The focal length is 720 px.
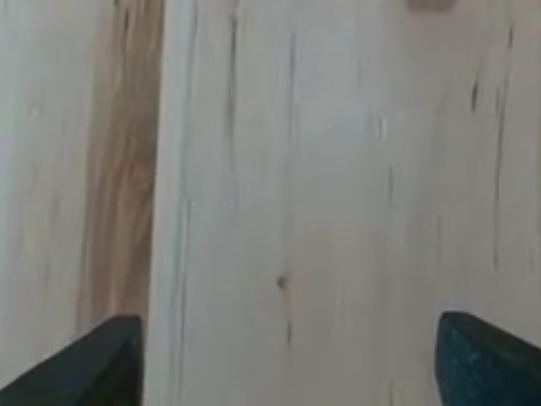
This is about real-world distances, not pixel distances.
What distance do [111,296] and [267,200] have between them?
4.2cm

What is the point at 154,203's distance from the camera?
0.554 ft

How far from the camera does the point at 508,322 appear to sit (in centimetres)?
16.1

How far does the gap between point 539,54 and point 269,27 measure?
0.063 metres

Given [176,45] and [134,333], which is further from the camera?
[176,45]

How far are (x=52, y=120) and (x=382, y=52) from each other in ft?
0.266

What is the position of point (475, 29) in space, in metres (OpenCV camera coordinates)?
(0.048, -0.040, 0.173)

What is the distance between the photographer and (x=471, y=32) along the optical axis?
0.173 m

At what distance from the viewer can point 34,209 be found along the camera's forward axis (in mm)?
169

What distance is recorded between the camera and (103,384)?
0.080m

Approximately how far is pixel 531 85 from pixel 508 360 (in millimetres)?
99

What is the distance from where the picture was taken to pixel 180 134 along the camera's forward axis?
0.561ft

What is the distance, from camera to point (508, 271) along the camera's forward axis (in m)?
0.163

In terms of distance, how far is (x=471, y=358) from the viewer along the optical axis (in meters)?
0.093

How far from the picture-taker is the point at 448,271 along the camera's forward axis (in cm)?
16.4

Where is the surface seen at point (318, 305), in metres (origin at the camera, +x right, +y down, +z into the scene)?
(0.011, 0.023, 0.164)

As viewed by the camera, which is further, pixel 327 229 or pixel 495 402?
pixel 327 229

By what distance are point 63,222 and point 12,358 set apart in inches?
1.33

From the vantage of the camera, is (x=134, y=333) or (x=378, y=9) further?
(x=378, y=9)

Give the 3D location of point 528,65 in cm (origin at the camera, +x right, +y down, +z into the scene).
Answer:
(6.0, -3.2, 17.1)
